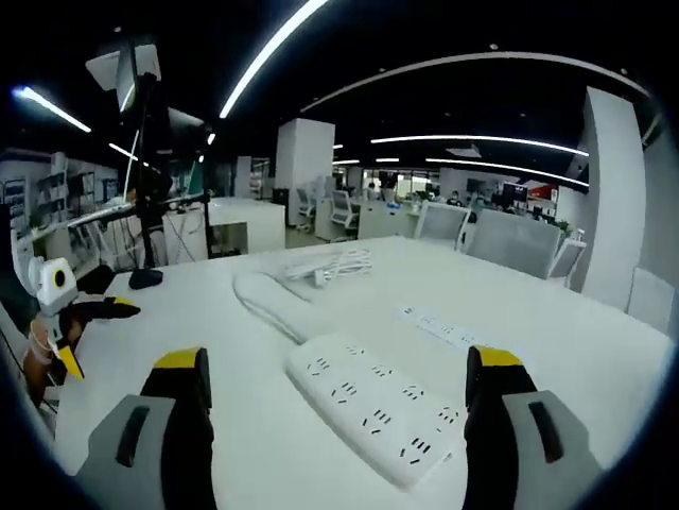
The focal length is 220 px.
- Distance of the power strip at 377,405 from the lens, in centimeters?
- Looks like 16.7 centimeters.
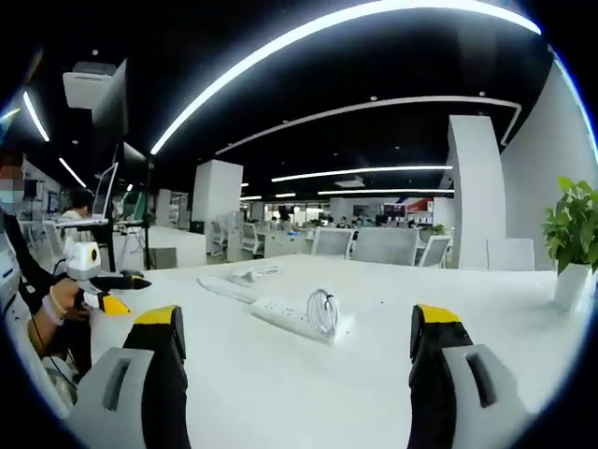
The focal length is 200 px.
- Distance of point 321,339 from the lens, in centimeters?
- Looks like 29.6 centimeters.
